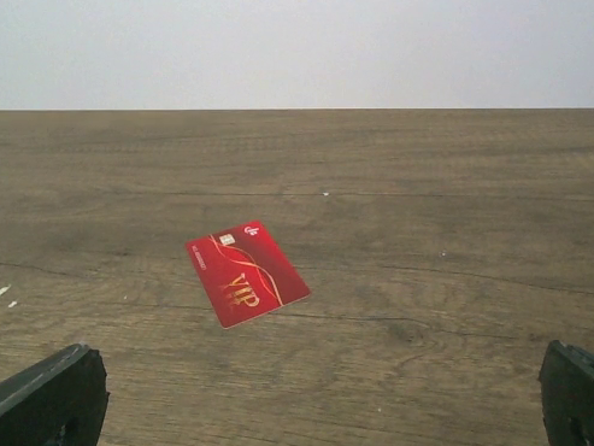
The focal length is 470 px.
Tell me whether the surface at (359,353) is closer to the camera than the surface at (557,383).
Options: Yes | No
No
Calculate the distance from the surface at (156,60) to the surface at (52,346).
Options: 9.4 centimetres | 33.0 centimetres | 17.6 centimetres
33.0 centimetres
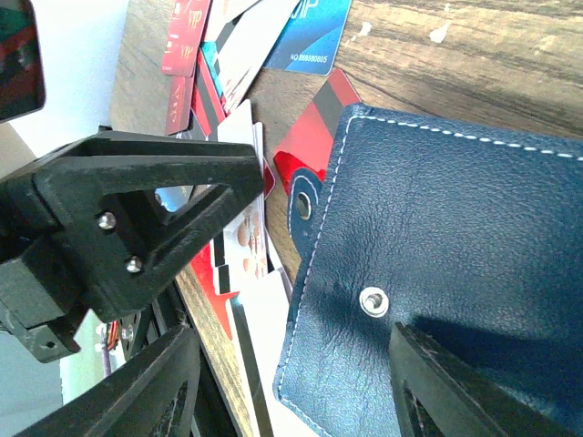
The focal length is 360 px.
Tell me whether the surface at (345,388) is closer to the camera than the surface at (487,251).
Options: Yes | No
No
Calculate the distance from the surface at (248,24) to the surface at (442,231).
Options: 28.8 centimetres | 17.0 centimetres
17.0 centimetres
